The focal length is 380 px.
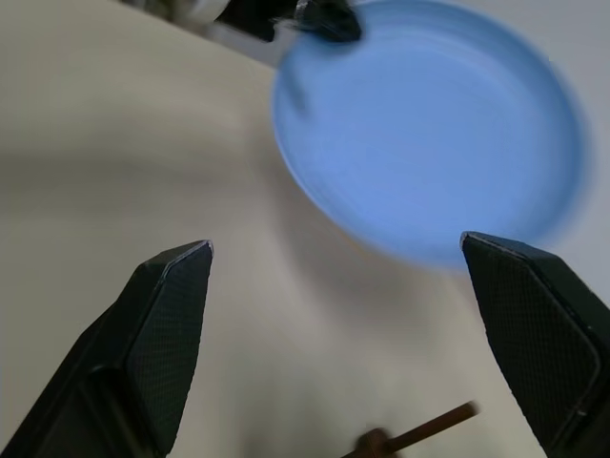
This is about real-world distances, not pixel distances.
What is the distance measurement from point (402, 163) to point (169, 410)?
205 millimetres

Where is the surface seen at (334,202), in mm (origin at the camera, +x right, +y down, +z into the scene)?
(20, -15, 219)

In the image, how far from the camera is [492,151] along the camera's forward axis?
24.0cm

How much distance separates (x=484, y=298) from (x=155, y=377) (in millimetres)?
75

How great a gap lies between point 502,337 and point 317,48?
23.2 cm

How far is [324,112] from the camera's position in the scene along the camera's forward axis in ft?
0.824

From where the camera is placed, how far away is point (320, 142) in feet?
0.792

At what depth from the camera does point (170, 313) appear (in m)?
0.071

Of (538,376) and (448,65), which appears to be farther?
(448,65)

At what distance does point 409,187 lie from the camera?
0.755 ft

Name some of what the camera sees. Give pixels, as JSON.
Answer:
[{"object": "blue plate", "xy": [428, 135]}]

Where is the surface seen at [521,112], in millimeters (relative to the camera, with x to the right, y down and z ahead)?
(148, -78, 249)

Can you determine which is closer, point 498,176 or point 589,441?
point 589,441

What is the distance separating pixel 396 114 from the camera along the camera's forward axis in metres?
0.253

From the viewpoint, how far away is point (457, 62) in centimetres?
26.3

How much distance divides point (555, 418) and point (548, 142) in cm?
22.6

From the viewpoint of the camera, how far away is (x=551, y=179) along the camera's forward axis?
0.751ft
